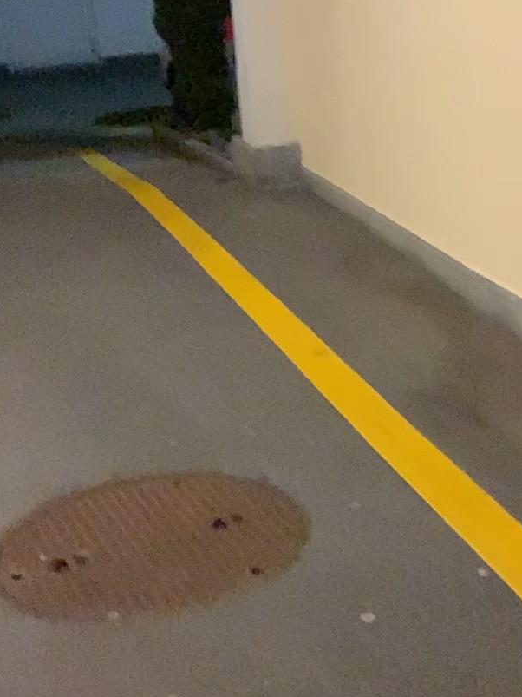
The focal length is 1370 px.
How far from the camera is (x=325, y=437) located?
3862mm

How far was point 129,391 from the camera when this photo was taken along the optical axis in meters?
4.33

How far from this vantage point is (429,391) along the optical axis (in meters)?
4.09

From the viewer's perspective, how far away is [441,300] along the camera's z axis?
493 centimetres

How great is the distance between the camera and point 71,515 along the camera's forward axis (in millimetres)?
3539

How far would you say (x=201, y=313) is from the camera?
4987 mm

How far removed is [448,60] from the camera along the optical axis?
15.7 ft

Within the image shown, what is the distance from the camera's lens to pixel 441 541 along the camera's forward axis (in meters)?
3.19

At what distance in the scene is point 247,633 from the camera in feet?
9.53
